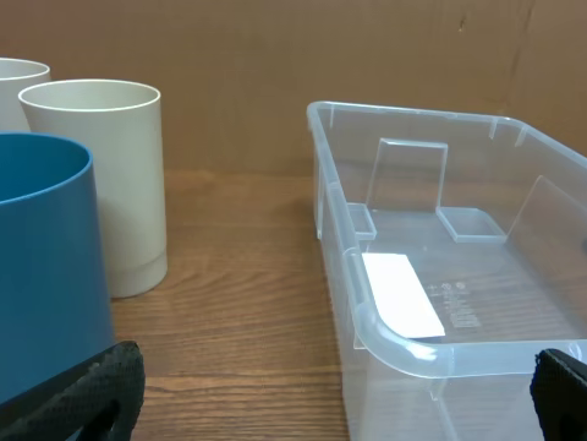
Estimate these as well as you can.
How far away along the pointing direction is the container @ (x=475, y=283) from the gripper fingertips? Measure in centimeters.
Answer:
About 26.5 centimeters.
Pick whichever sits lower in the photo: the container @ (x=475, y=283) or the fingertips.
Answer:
The fingertips.
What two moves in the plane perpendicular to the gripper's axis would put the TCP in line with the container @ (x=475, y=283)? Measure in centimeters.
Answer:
Right 13.6 centimeters; down 16.2 centimeters.
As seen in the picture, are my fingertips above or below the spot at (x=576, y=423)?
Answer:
Above.
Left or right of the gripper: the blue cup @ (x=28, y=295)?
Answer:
Left.
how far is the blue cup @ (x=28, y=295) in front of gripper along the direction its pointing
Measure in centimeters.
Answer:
About 8.2 centimeters.
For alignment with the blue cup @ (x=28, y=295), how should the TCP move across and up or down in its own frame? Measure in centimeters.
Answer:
Left 14.9 centimeters; down 4.2 centimeters.
